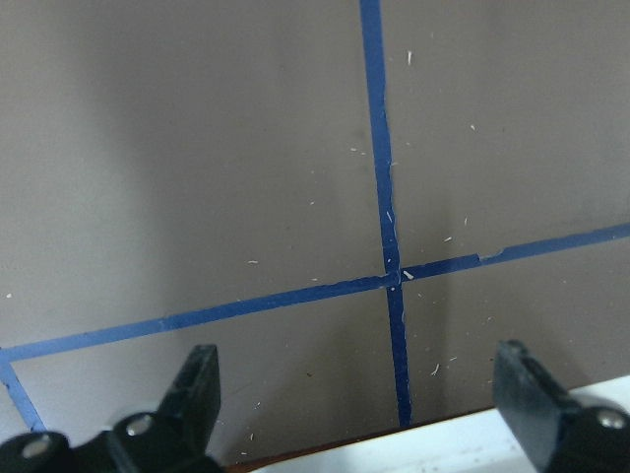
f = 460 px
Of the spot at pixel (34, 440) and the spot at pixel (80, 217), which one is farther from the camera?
The spot at pixel (80, 217)

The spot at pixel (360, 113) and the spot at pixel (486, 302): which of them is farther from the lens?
The spot at pixel (486, 302)

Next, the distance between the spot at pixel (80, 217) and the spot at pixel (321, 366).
0.169 meters

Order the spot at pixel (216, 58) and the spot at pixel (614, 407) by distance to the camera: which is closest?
The spot at pixel (216, 58)

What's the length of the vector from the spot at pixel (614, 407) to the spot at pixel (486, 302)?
0.090 meters

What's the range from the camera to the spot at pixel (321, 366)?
0.302 meters

